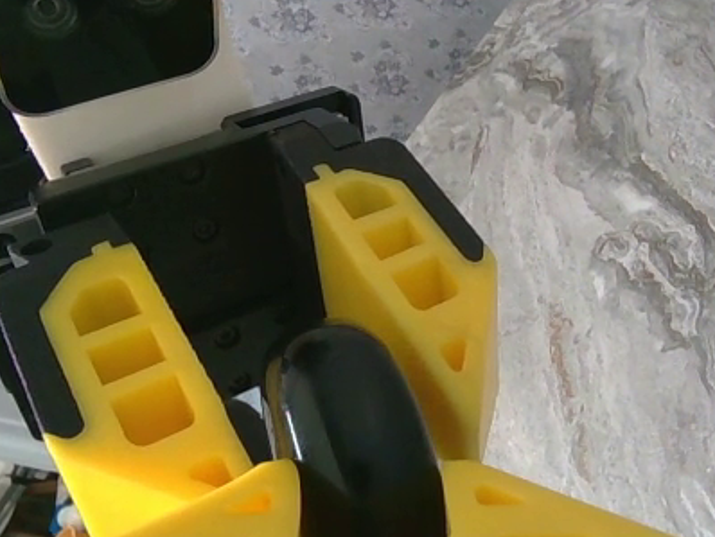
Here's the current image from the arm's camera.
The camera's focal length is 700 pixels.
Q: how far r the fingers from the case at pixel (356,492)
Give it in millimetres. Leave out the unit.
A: 10
